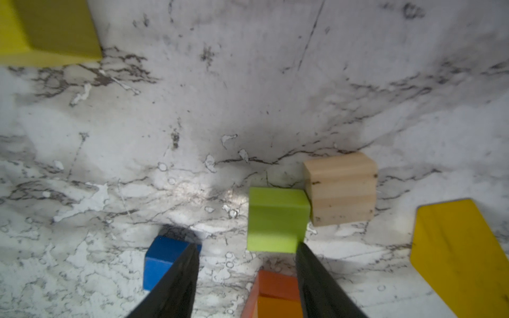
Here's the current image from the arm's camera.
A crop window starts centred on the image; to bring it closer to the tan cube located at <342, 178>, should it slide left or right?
right
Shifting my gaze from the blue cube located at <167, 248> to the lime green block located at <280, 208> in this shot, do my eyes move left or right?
right
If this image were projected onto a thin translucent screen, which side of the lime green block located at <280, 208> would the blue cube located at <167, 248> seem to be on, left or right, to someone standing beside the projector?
left
